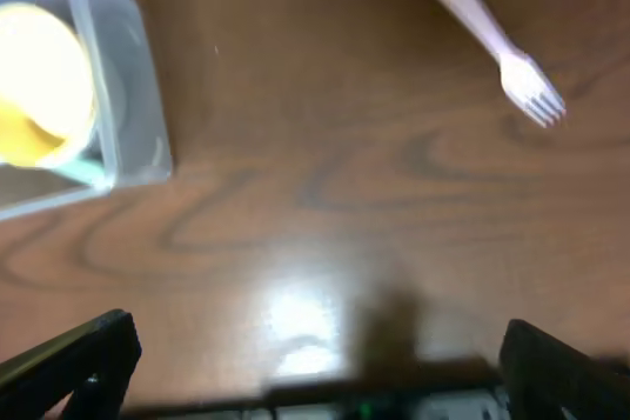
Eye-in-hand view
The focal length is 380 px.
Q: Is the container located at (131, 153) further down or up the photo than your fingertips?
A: up
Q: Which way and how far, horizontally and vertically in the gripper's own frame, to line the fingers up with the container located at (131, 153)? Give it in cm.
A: left: 17.0 centimetres, down: 2.9 centimetres
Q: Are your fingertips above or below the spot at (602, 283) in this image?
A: below
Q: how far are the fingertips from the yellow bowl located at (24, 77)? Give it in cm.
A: 34.6 centimetres
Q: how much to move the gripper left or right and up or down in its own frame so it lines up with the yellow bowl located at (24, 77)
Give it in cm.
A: left: 23.7 centimetres, up: 4.0 centimetres
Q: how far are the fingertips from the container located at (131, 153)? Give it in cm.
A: 31.7 centimetres
